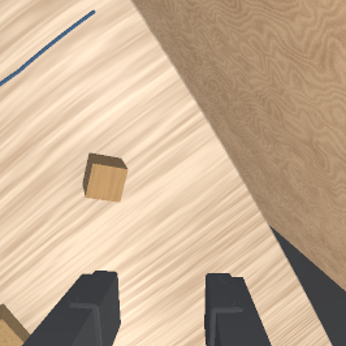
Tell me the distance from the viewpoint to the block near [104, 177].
About 25.0 centimetres.
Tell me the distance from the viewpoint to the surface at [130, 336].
About 35.3 centimetres.
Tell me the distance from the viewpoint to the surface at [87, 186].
About 24.8 centimetres.
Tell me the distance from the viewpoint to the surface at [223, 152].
About 30.9 centimetres.
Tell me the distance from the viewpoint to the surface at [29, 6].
About 21.3 centimetres.
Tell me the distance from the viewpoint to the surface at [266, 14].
About 31.3 centimetres.
